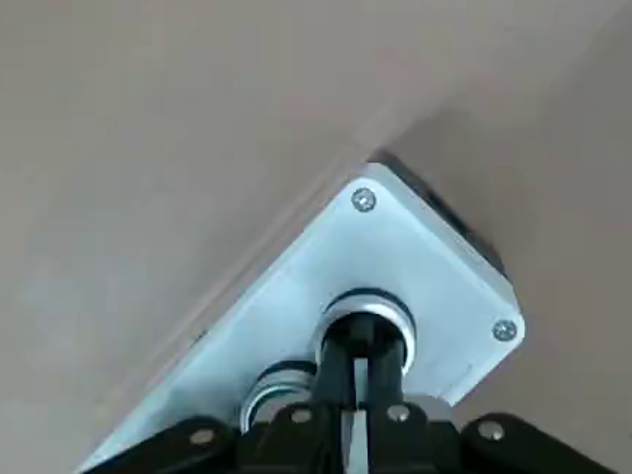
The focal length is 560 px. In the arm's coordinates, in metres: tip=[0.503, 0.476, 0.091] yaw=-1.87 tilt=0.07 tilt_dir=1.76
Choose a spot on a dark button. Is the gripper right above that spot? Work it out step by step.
Dark button: at (363, 316)
Going straight down, the gripper lands at: (390, 269)
Error right in the image ≈ -0.001 m
Error up in the image ≈ 0.011 m, ignoring height (the point only appears below the landing spot because of the viewpoint)
Image right, in the arm's axes = (cos(yaw), sin(yaw)) = (cos(-1.87), sin(-1.87)) = (-0.295, -0.956)
Image up, in the arm's axes = (-sin(yaw), cos(yaw)) = (0.956, -0.295)
Move = error right × image right + error up × image up = -0.001 × (-0.295, -0.956) + 0.011 × (0.956, -0.295) = (0.011, -0.002) m
Target = tip + move = (0.503, 0.476) + (0.011, -0.002) = (0.514, 0.474) m
Length of the move = √(0.011² + (-0.002)²) = 0.011 m
Lined up (within 0.02 m)? 0.011 < 0.02, so yes
